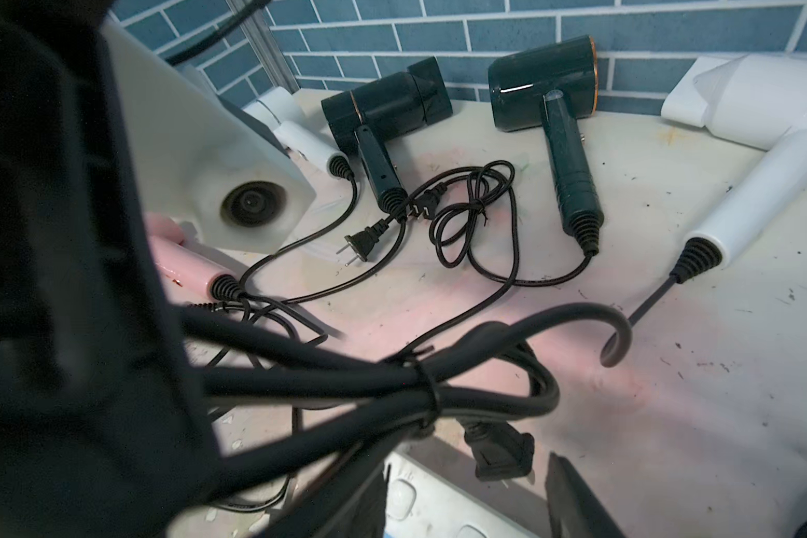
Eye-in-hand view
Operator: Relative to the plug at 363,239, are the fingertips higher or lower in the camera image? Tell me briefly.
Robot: The fingertips are lower in the camera image.
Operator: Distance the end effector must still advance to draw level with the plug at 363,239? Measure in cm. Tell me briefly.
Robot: 23.9cm more.
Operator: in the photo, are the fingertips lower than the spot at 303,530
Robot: No.
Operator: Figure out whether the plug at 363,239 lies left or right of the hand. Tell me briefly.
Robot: Left.
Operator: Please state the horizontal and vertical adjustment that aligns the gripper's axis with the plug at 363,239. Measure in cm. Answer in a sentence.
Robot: The gripper should go 8.7cm to the left and 3.1cm down.
